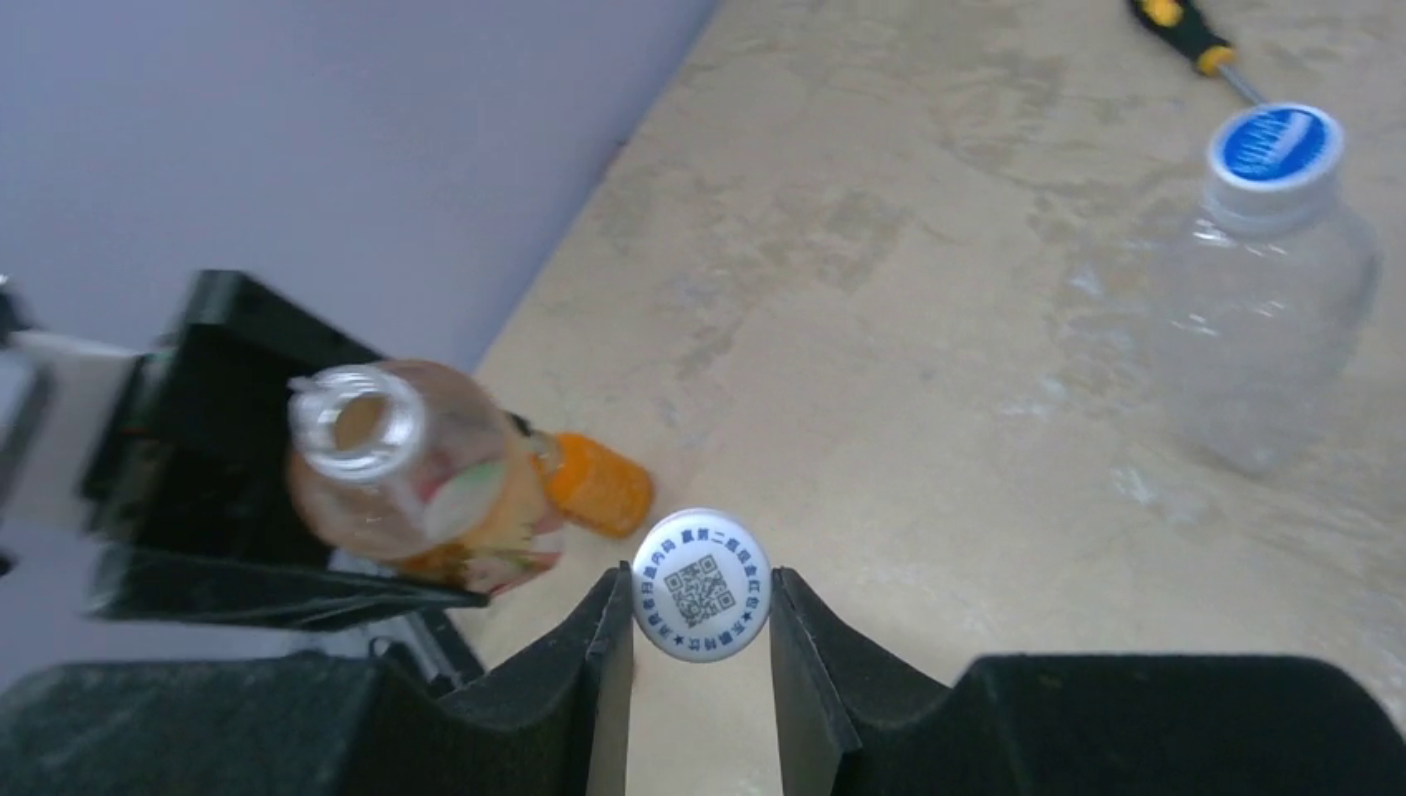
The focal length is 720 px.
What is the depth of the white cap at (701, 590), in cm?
13.6
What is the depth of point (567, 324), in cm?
72.4
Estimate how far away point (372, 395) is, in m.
0.20
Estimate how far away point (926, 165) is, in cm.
54.5
